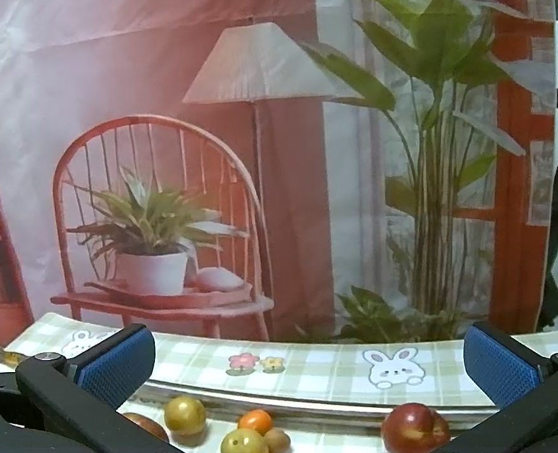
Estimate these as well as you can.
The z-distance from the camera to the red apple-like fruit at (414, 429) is 39.6 centimeters.
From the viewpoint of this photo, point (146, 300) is 88.8 centimeters away.
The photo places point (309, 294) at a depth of 84.3 centimeters.
